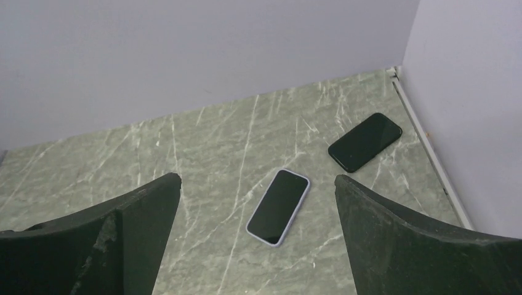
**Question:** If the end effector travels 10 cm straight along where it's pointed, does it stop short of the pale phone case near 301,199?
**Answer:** Yes

